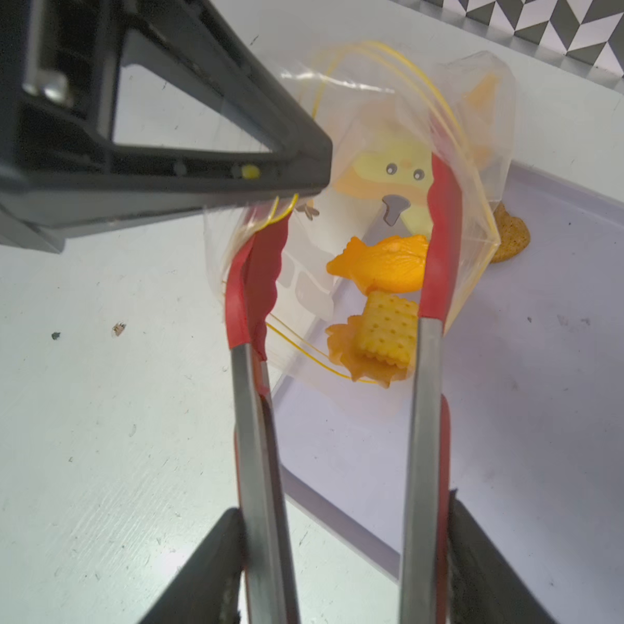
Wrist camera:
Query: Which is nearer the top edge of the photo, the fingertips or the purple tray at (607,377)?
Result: the purple tray at (607,377)
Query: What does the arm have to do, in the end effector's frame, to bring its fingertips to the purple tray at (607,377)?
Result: right by 18.8 cm / down by 4.5 cm / forward by 12.9 cm
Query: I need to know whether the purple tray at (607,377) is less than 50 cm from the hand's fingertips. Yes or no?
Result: yes
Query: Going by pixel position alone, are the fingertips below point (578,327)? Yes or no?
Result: yes
